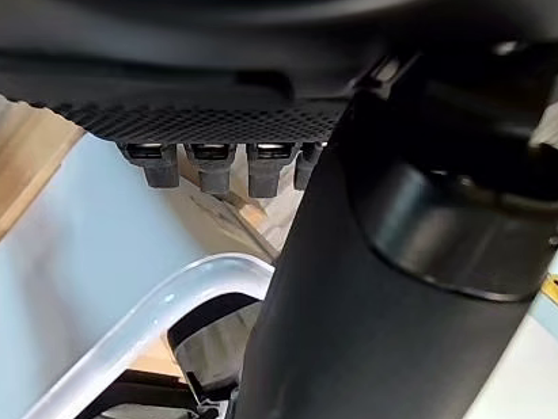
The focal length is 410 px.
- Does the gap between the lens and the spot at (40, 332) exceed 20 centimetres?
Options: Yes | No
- Yes
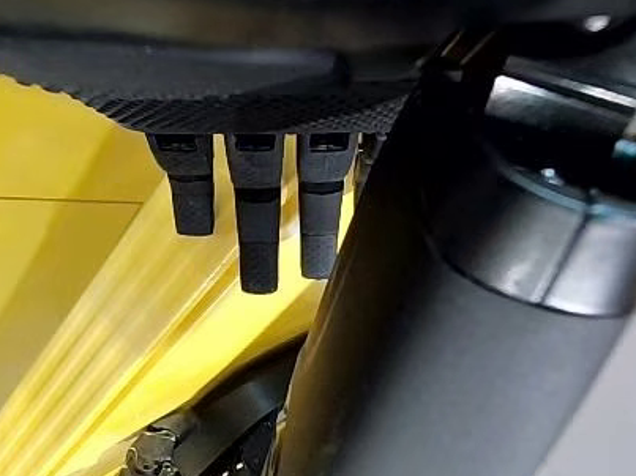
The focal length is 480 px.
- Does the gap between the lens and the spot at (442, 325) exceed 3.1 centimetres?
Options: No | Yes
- Yes
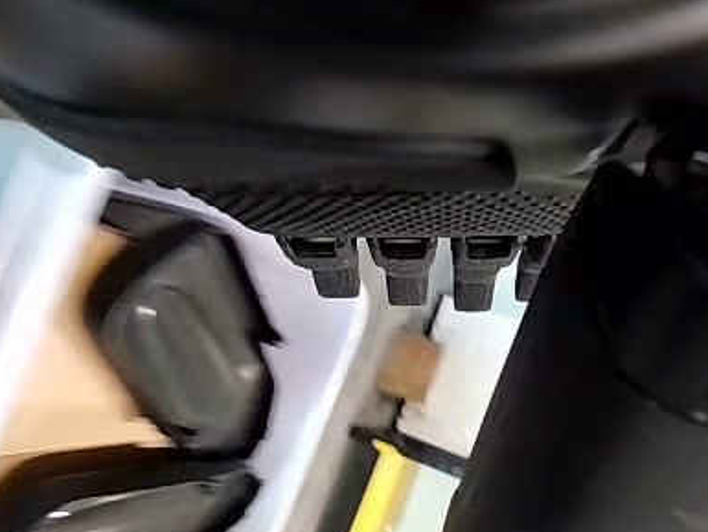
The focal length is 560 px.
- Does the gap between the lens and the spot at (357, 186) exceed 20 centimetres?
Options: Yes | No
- No
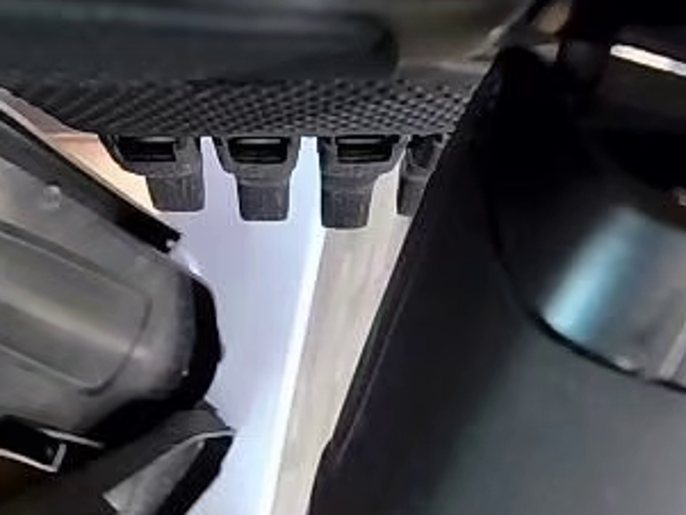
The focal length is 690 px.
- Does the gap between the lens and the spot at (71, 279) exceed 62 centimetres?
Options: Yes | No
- No
